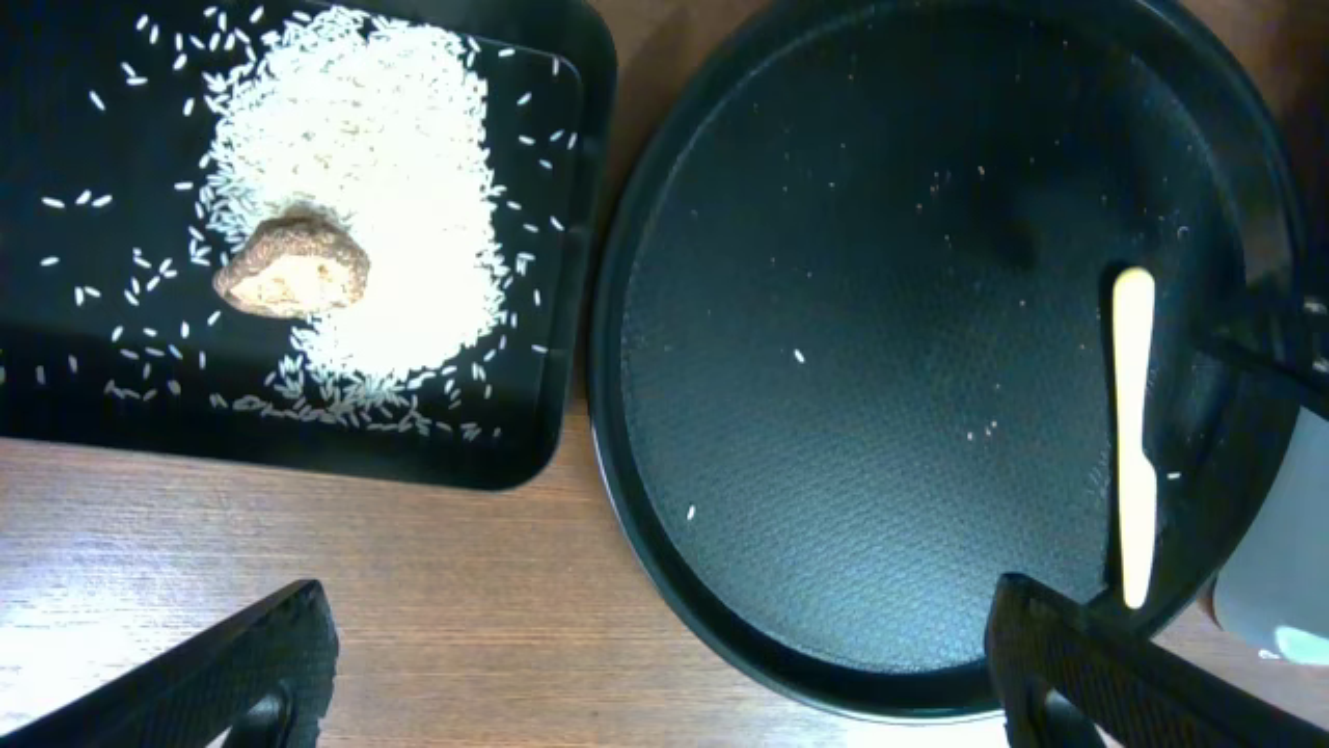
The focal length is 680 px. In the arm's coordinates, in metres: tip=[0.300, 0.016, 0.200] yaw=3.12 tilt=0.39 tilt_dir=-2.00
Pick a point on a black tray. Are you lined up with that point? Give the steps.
Black tray: at (127, 148)
Spot straight below the gripper: (592, 407)
Gap right in the image: about -0.178 m
Gap up in the image: about 0.102 m
Image right, in the arm's axes = (cos(yaw), sin(yaw)) = (cos(3.12), sin(3.12)) = (-1.000, 0.022)
Image up, in the arm's axes = (-sin(yaw), cos(yaw)) = (-0.022, -1.000)
Move = gap right * image right + gap up * image up = -0.178 * (-1.000, 0.022) + 0.102 * (-0.022, -1.000) = (0.176, -0.106) m
Goal = tip + move = (0.300, 0.016) + (0.176, -0.106) = (0.476, -0.090) m
Length of the move = sqrt(0.176^2 + (-0.106)^2) = 0.205 m
Lined up (within 0.02 m)? 0.205 >= 0.02, so no
